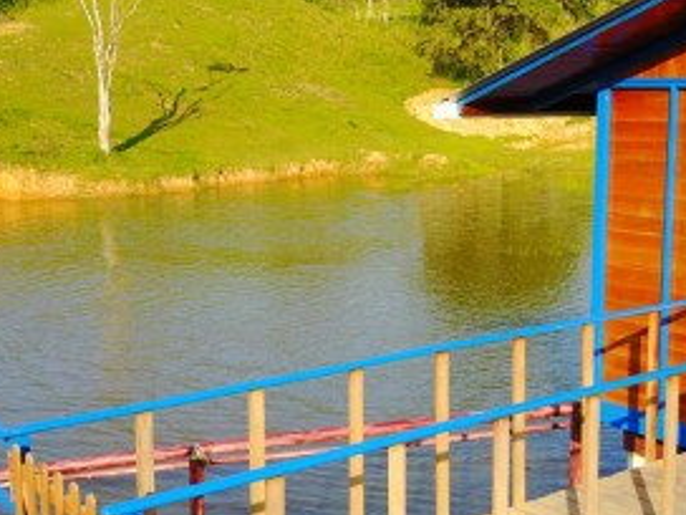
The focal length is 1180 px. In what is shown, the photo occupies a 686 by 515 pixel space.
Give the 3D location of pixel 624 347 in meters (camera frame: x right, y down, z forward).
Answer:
(2.88, 0.91, 11.91)

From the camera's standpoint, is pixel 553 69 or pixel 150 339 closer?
pixel 553 69

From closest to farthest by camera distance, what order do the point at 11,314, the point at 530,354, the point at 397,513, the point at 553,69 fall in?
the point at 397,513 < the point at 553,69 < the point at 530,354 < the point at 11,314

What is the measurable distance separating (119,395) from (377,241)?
17497 millimetres

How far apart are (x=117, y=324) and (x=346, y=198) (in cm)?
2317

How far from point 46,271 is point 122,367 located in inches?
427

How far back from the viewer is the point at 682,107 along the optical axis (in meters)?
11.2

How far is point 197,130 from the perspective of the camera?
60042 mm

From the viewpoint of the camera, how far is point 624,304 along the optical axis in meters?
12.1

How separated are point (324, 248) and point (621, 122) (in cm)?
2404

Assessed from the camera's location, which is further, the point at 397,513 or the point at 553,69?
the point at 553,69

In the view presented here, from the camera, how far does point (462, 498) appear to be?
605 inches

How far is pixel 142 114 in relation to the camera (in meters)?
62.2

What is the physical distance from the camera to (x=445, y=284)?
98.2 ft

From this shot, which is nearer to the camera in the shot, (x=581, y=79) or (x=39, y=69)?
(x=581, y=79)

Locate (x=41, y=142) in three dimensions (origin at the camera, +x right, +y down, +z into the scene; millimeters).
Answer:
(-13103, -4981, 52615)

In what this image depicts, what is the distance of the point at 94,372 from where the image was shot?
21.9 meters

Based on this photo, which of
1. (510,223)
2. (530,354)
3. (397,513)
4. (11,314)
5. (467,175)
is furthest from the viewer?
(467,175)

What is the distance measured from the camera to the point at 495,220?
136 feet

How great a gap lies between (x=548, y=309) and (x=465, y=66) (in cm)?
5248

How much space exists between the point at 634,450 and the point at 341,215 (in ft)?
103

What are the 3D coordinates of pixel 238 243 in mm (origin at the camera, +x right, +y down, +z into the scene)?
(-3213, -420, 36720)

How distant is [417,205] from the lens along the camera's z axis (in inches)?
1803
